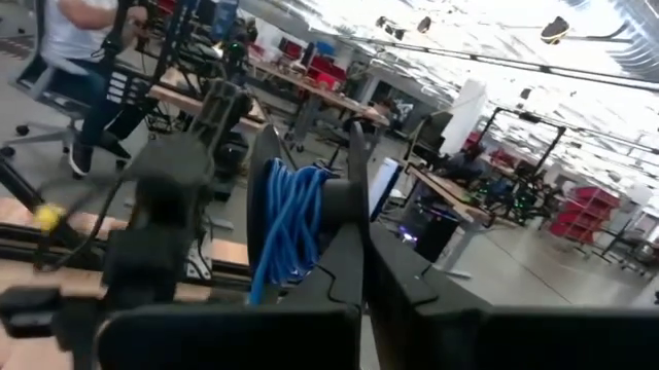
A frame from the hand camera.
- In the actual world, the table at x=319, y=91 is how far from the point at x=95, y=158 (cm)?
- 279.0 cm
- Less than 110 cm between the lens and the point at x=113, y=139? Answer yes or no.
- no
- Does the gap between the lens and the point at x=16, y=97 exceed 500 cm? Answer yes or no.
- no
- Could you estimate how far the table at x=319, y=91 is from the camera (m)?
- 4.436 m
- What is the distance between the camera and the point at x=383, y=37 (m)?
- 5.079 m
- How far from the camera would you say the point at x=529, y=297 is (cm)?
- 347.2 cm
